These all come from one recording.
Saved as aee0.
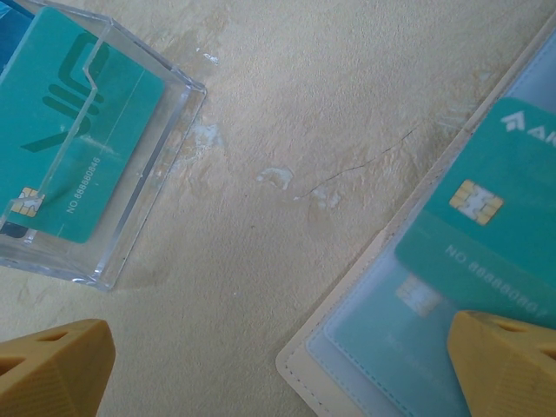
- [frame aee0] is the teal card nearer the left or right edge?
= right
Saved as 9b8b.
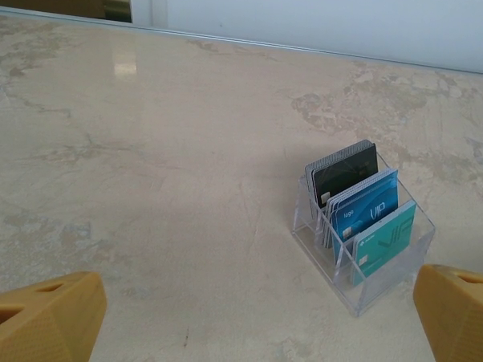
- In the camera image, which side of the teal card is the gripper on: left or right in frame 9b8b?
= left
